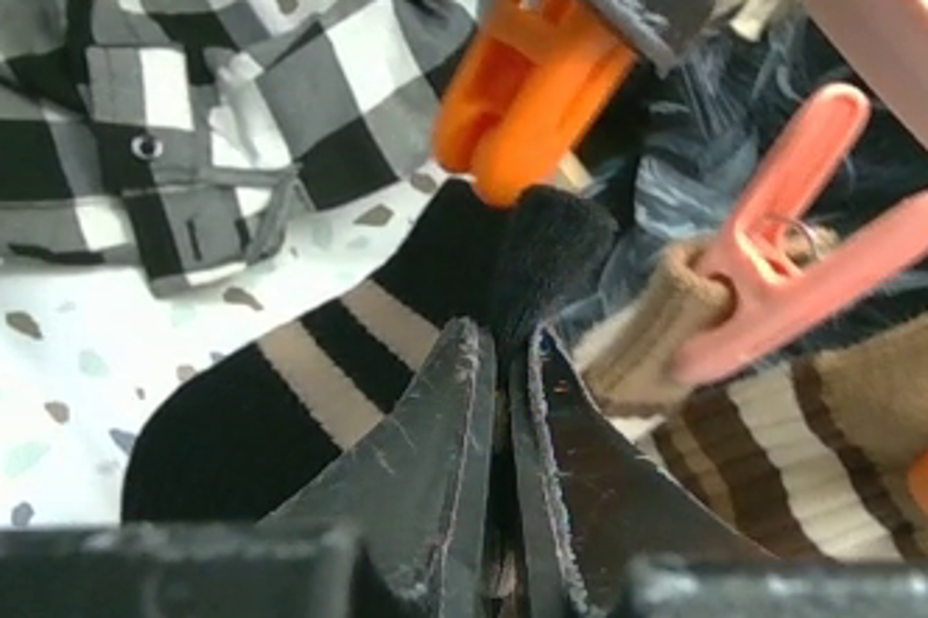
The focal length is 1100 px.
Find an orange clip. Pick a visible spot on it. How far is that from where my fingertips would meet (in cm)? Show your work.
Where the fingertips would meet: pixel (501, 348), depth ≈ 14.9 cm
Orange clip: pixel (540, 71), depth ≈ 15.6 cm
Forward = object depth - fingertip depth = 15.6 - 14.9 = 0.7 cm
Right of the fingertips ≈ 0.6 cm
Down from the fingertips ≈ -3.8 cm
Straight-line distance = √(forward² + right² + down²) = √(0.7² + 0.6² + (-3.8)²) = 3.9 cm
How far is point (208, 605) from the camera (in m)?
0.033
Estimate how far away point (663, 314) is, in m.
0.194
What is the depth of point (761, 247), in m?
0.185
